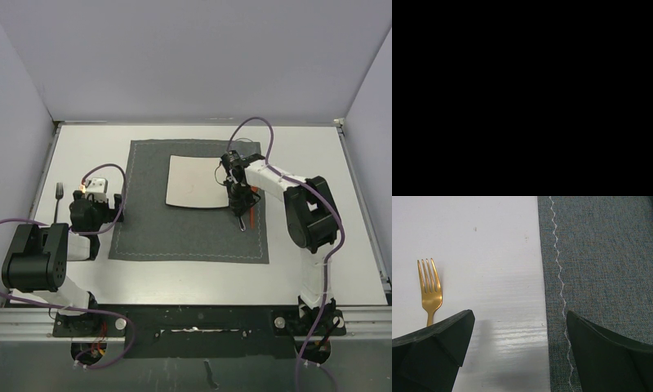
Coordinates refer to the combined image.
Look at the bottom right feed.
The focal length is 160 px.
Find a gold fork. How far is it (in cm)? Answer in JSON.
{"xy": [429, 292], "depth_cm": 18.9}
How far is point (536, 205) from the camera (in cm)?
23.8
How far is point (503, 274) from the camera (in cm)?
19.9
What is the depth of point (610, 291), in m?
0.188
